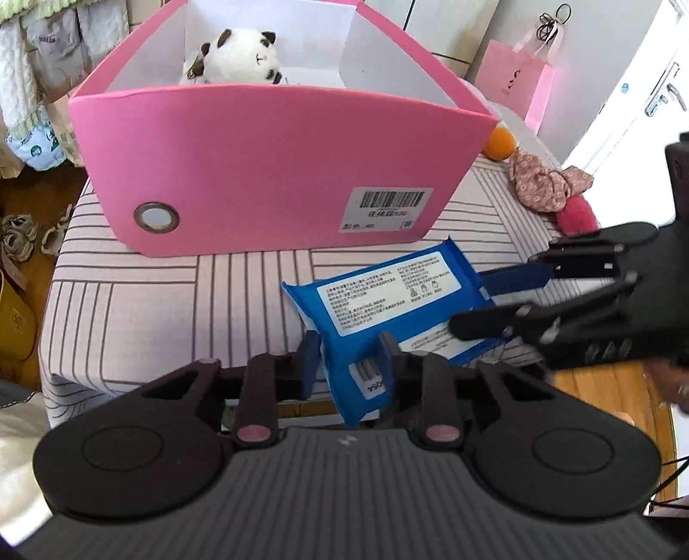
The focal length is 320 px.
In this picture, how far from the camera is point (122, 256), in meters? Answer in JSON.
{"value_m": 0.163}
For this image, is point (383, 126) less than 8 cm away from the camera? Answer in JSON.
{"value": false}
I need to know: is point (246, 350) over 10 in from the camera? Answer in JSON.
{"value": false}
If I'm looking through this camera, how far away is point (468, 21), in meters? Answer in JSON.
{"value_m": 0.891}
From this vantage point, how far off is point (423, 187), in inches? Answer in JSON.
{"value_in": 6.7}
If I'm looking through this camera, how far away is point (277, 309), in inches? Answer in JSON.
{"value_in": 6.9}
